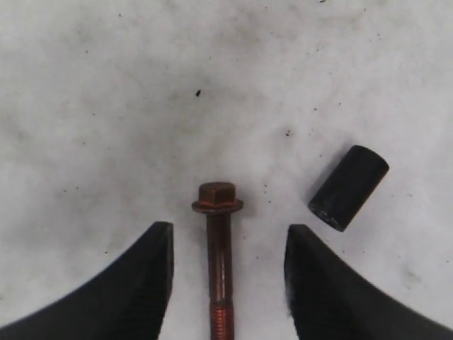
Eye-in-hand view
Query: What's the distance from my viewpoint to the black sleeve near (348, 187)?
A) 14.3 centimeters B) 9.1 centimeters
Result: A) 14.3 centimeters
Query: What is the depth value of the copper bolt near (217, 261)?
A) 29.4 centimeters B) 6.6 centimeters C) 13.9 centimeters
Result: C) 13.9 centimeters
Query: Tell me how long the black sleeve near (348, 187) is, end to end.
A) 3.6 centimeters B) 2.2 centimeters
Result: A) 3.6 centimeters
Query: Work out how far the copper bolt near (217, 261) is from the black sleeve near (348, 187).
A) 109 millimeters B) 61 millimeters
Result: B) 61 millimeters
